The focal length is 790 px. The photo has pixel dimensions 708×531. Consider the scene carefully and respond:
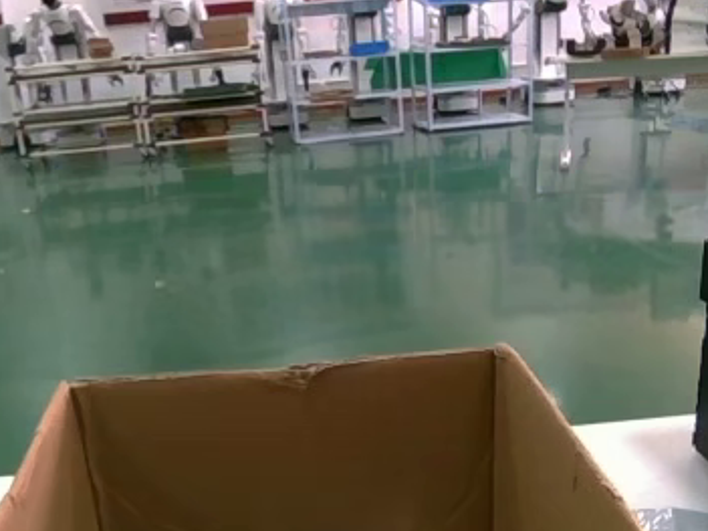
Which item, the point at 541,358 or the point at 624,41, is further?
the point at 624,41

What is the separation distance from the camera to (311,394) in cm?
42.3

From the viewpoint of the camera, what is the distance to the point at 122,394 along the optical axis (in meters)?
0.409

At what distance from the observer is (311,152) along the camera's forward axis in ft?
19.477

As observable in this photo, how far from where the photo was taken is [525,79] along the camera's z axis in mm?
6289

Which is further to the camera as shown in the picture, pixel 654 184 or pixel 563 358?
pixel 654 184

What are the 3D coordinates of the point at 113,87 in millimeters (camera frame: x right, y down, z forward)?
(-1980, -1462, 6415)

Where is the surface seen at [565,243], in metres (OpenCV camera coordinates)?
(0.964, -0.099, 3.750)

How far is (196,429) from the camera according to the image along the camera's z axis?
42.1cm

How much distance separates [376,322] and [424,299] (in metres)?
0.270

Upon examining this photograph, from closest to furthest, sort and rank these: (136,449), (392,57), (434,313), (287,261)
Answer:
(136,449) < (434,313) < (287,261) < (392,57)

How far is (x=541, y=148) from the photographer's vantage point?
18.372ft

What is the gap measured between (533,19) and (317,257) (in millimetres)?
3679

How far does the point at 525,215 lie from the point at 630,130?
2.091m

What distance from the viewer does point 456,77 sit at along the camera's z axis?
6.256m

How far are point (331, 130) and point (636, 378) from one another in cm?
424.2

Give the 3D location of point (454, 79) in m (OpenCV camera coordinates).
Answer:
(0.762, -1.426, 6.254)

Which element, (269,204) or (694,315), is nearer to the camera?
(694,315)

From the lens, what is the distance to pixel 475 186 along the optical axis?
4792 millimetres

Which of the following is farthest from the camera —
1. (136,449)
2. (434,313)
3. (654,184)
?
(654,184)

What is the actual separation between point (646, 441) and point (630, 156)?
4.863m

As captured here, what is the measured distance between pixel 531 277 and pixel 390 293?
1.946ft

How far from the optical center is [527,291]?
3.235 metres
